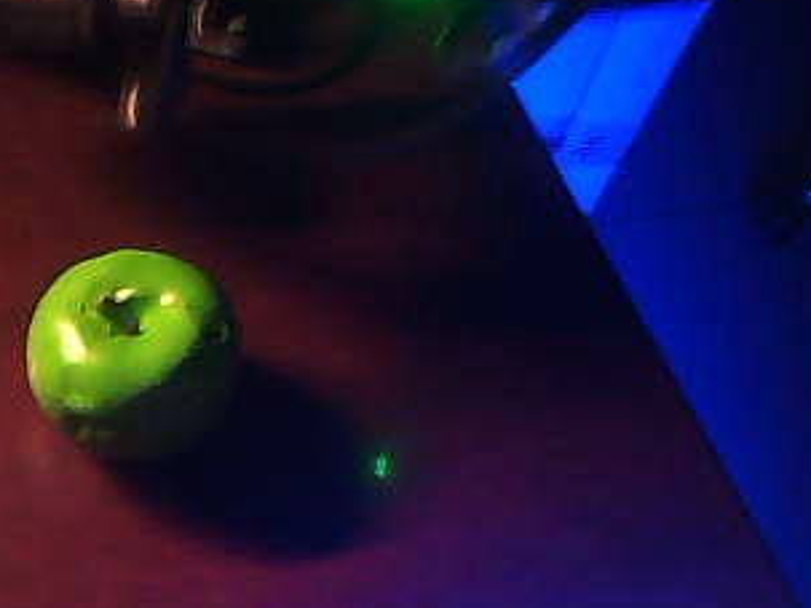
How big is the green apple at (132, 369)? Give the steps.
Real span: about 8.0 cm
Endpoints: (132, 250), (132, 459)
Apparent span = 459 - 250 = 209 px
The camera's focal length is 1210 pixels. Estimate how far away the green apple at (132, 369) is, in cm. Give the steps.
Depth = focal length * real span / apparent span = 1210 * 8.0 / 209 = 46.3 cm
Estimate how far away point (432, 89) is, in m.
0.660
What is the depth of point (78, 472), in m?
0.485
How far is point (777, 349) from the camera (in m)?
1.717
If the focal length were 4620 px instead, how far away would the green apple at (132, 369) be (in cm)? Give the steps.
Depth = focal length * real span / apparent span = 4620 * 8.0 / 209 = 176.8 cm
